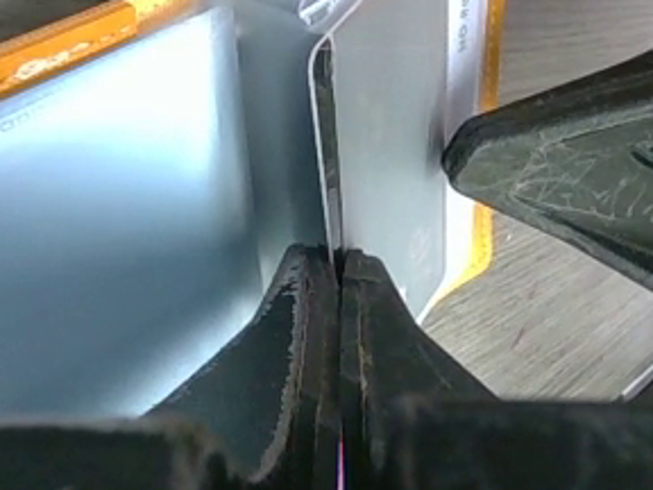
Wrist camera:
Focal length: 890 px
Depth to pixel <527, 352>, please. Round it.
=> Approximately 29 centimeters.
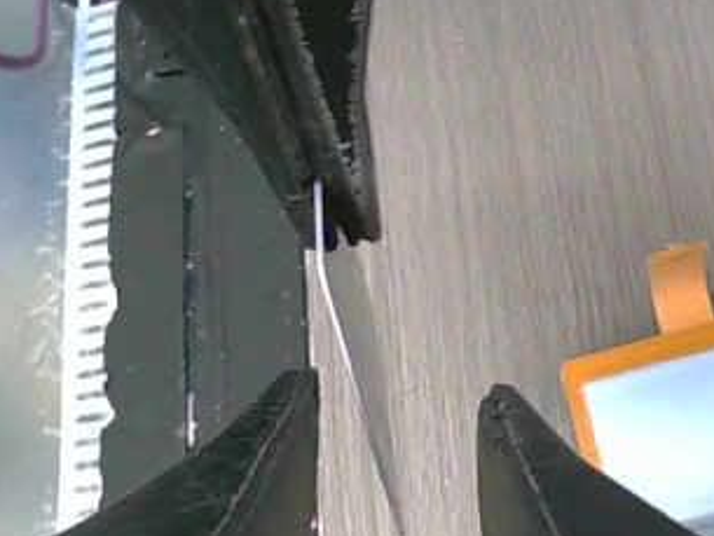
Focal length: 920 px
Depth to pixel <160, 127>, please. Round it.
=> Approximately 47 centimeters.
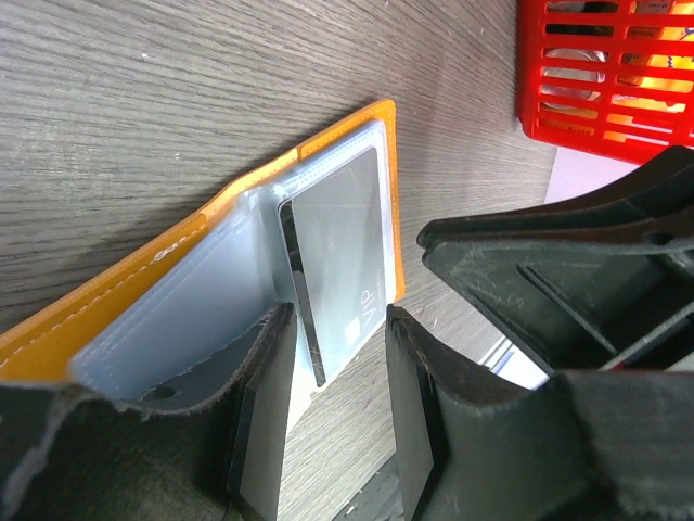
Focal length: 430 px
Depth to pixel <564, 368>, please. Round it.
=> Approximately 17 centimeters.
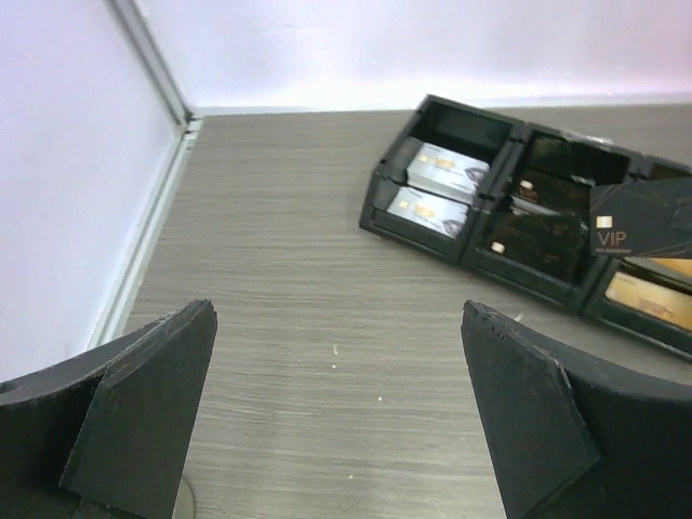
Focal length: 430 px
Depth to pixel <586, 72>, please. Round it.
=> Approximately 58 centimeters.
